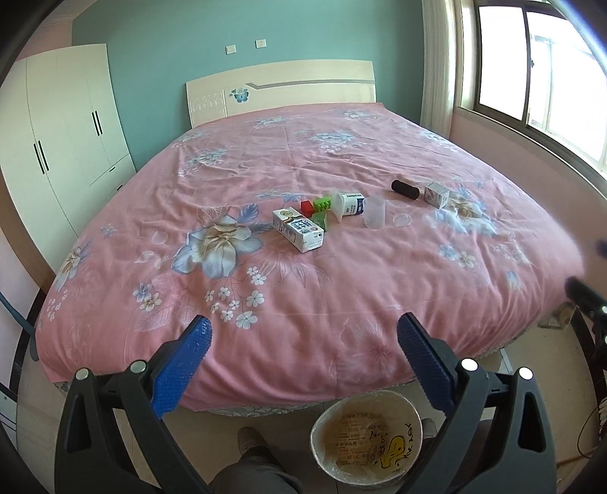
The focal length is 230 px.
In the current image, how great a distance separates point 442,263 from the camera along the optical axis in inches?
14.93

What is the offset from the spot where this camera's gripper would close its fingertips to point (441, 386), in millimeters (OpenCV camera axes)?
(50, 14, -66)

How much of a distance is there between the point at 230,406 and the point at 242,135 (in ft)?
4.424

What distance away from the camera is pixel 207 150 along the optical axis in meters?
1.099

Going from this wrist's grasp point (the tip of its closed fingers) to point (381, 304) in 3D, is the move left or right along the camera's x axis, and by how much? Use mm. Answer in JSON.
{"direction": "right", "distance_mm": 116}

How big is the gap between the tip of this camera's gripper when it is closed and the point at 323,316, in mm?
211

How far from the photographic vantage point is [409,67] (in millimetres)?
1654

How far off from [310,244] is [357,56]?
2.258 meters

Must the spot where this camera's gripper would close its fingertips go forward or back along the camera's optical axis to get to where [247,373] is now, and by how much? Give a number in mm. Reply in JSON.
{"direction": "forward", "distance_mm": 167}

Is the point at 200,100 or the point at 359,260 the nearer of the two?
the point at 359,260

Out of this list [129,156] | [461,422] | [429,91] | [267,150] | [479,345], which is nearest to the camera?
[461,422]

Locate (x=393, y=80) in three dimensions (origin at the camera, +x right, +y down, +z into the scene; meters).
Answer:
(0.887, -1.752, 1.769)

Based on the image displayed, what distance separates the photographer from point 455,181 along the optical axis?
0.617 metres

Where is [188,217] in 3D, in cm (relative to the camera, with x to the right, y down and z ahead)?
(-31.9, -9.5, 57.0)

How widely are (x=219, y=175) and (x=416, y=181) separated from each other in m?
0.659

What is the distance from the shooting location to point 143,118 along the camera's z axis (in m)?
1.702

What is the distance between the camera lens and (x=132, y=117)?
5.414 feet

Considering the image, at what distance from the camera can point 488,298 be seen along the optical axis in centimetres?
32.5

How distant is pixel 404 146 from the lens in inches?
35.31

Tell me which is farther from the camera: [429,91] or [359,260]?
[429,91]

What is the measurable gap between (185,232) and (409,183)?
2.069 feet

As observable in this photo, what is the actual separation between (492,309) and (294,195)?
1.730 feet

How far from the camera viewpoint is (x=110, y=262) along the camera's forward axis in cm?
45.9

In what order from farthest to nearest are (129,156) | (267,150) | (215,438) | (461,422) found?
(129,156), (267,150), (215,438), (461,422)

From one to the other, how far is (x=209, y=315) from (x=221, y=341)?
0.052m

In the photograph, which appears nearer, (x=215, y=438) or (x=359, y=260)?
(x=359, y=260)

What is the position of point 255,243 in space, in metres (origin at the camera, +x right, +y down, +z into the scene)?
(-0.102, -0.018, 0.462)
